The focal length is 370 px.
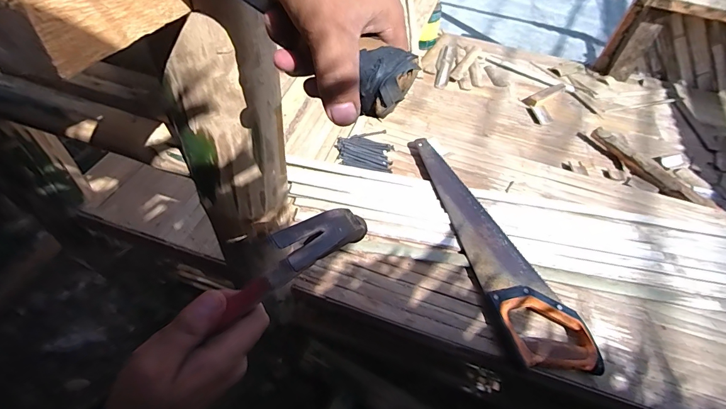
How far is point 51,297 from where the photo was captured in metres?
1.341

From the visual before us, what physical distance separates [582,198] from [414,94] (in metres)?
1.124

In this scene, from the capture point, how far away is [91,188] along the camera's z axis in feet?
2.307

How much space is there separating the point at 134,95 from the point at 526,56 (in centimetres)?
219.7

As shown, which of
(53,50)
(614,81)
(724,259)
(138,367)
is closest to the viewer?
(53,50)

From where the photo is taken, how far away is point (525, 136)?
1.627 metres

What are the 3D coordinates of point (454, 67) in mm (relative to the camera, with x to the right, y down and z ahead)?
(483, -722, 1947)

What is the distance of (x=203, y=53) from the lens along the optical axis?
0.276 m

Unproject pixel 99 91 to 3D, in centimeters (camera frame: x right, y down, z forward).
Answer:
(-29.8, -12.8, 41.8)

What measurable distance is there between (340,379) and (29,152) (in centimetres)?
96.0

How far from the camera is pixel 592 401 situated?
1.244 meters

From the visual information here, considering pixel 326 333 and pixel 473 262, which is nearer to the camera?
pixel 473 262

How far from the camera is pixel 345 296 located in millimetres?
597

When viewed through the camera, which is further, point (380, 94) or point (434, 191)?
point (434, 191)

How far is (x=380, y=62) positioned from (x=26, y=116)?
0.495m

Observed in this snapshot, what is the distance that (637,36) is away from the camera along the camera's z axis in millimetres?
1822

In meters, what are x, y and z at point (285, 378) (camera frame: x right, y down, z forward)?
(-0.251, 0.566, 1.201)

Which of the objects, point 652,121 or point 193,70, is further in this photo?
point 652,121

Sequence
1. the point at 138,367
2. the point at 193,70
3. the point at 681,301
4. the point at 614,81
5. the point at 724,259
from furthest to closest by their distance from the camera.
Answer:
the point at 614,81 → the point at 724,259 → the point at 681,301 → the point at 193,70 → the point at 138,367

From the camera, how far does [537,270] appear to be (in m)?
0.643

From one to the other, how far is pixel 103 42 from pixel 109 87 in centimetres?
27.5

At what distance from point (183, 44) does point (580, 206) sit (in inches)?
30.56

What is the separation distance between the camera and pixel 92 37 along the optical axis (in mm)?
190
